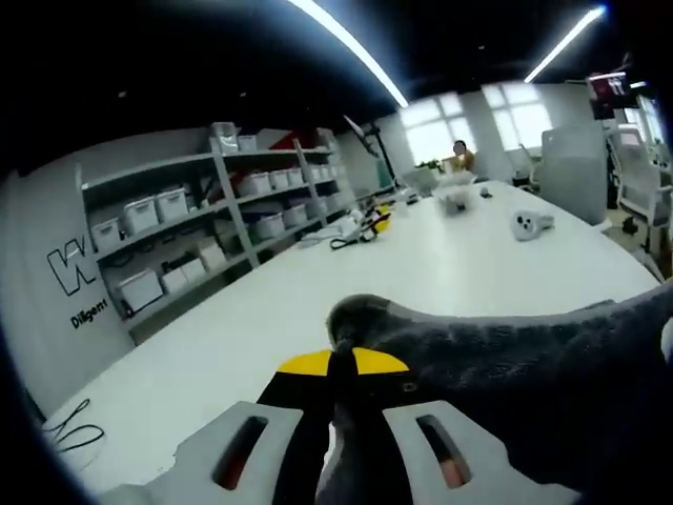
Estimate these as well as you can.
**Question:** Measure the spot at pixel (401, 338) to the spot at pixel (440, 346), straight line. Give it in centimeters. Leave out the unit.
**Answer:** 2.3

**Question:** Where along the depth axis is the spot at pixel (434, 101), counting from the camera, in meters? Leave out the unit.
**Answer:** 4.321

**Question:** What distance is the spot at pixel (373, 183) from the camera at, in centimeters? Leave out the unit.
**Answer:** 545.3

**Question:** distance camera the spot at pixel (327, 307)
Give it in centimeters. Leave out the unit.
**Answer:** 40.5

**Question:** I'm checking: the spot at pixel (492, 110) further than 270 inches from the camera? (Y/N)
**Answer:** N.

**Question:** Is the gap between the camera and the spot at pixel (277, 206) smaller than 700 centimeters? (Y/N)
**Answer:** Y.

